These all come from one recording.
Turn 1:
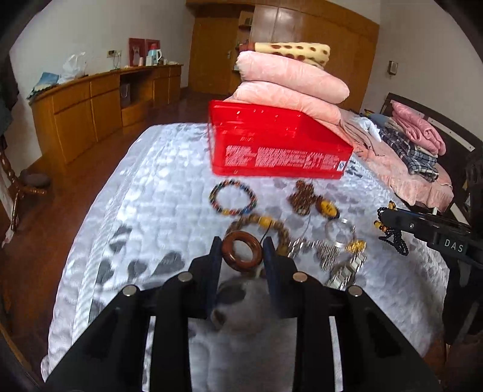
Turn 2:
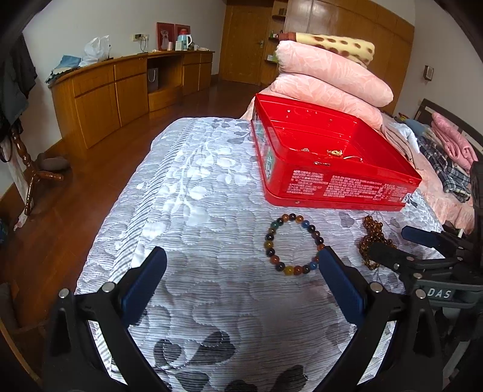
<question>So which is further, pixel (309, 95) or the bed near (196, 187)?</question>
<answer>Pixel (309, 95)</answer>
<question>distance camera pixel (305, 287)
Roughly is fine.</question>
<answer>135 mm</answer>
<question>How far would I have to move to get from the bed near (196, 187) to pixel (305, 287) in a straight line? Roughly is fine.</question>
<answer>152 mm</answer>
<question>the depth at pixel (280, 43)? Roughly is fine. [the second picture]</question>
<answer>678 mm</answer>
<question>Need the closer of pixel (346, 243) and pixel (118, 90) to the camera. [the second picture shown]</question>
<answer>Pixel (346, 243)</answer>
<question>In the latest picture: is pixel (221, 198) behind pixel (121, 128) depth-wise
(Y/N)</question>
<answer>N</answer>
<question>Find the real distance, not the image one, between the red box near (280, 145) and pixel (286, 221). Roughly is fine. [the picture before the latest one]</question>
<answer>111 mm</answer>
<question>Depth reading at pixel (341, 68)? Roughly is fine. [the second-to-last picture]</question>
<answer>2429 mm</answer>
